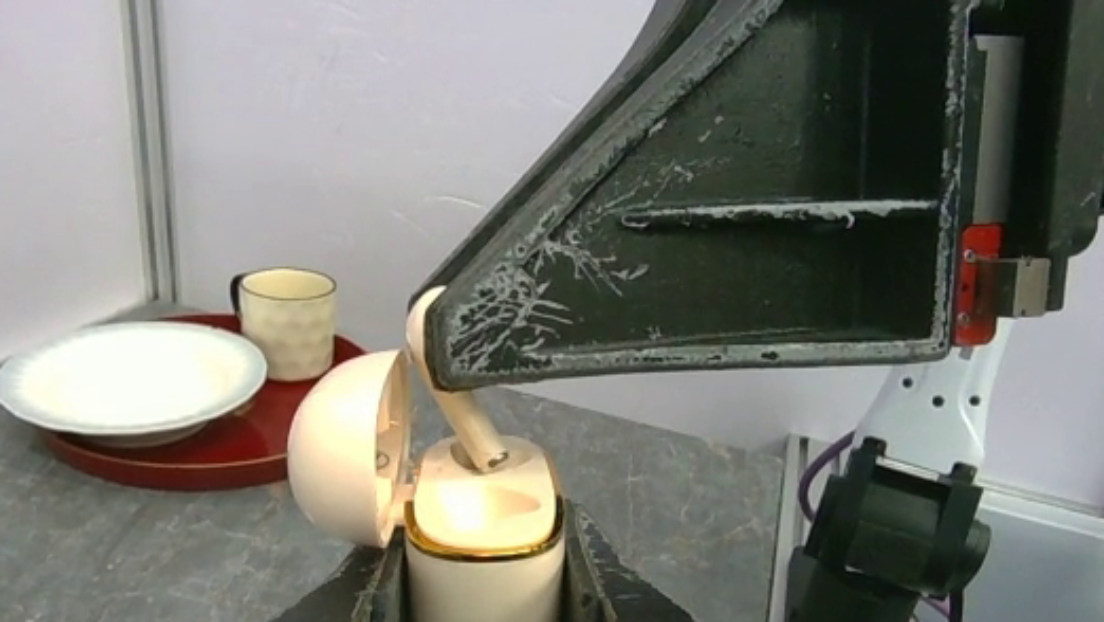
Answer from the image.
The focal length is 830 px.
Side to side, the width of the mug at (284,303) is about 84 mm.
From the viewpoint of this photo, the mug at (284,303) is 739 mm away.
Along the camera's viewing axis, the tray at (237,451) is 665 mm out.
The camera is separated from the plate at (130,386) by 710 mm.
